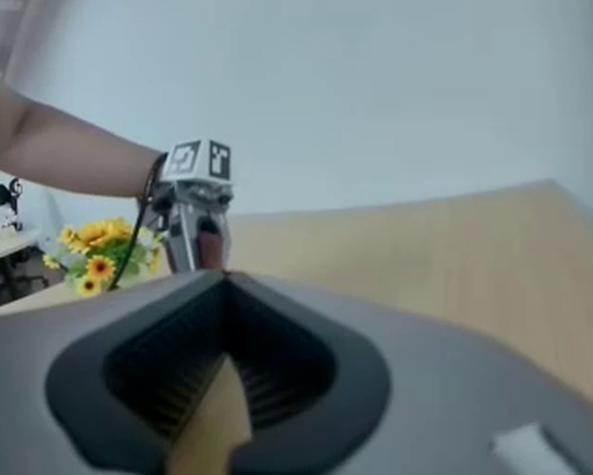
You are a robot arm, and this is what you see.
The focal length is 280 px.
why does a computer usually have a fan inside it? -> it blows air over the hot parts so they don't overheat.
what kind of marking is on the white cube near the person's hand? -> it has black and white square marker patterns on its sides.
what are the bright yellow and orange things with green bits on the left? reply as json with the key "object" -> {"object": "flowers"}
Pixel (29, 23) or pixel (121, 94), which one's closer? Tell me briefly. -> Pixel (121, 94), I think.
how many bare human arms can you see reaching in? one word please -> one
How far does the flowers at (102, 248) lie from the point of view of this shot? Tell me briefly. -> Looks like 38.0 cm.
